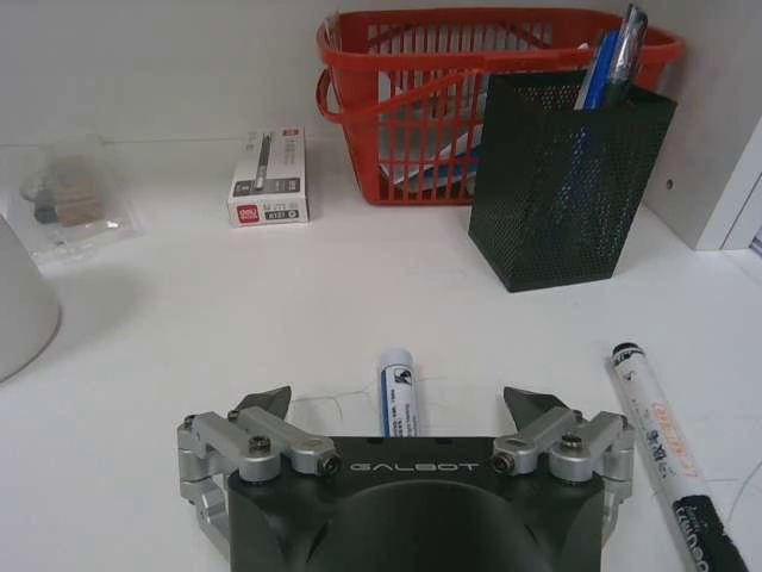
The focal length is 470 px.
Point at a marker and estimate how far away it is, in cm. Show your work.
Pixel: (660, 429)
Edges: (655, 471), (691, 454)
Size in the image = sqrt((691 - 655)^2 + (471 - 454)^2) = 40 px
Actual size: about 1.5 cm
Distance = focal length * actual size / size in the image = 470 * 1.5 / 40 = 17.6 cm
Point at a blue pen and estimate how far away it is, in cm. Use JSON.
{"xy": [598, 72], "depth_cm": 25.9}
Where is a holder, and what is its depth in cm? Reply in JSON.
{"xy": [567, 178], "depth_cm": 24.2}
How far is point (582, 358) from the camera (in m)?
0.24
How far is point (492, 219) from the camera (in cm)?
29.3
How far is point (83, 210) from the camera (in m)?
0.35
